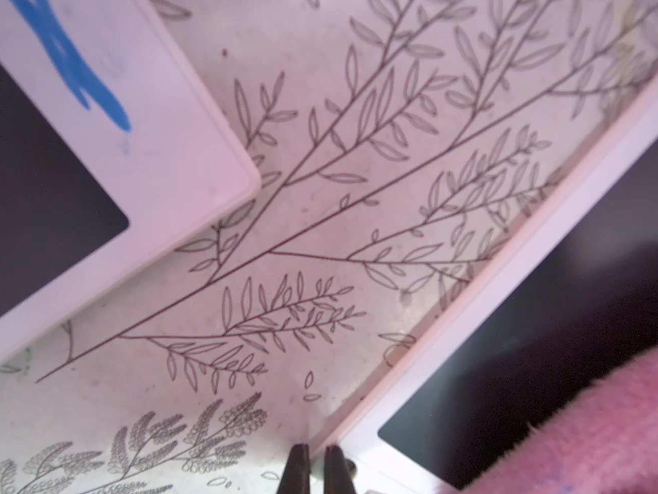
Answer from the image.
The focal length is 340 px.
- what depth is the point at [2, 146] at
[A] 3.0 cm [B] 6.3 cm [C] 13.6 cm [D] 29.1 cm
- [B]
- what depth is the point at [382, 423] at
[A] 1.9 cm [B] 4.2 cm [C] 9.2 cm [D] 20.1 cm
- [C]
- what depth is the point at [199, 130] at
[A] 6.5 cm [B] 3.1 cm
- [A]
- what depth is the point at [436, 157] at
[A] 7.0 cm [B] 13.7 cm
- [A]
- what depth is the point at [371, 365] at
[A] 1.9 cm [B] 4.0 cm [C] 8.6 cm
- [C]
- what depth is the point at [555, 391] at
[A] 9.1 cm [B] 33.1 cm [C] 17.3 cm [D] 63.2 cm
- [A]
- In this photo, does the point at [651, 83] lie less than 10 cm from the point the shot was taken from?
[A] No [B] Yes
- [B]
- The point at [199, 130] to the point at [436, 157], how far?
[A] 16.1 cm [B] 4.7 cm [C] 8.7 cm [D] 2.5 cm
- [B]
